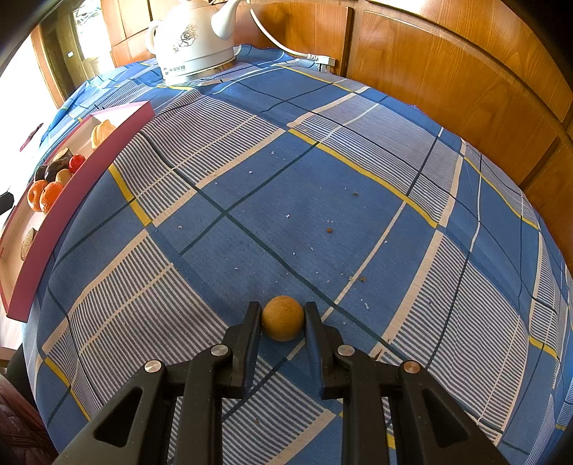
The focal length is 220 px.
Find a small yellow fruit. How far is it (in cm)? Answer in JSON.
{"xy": [283, 315], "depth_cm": 10.7}
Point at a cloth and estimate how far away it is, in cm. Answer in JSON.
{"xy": [271, 176], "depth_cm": 17.0}
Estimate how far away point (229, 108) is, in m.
0.214
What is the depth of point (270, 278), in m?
0.134
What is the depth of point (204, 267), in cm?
13.5
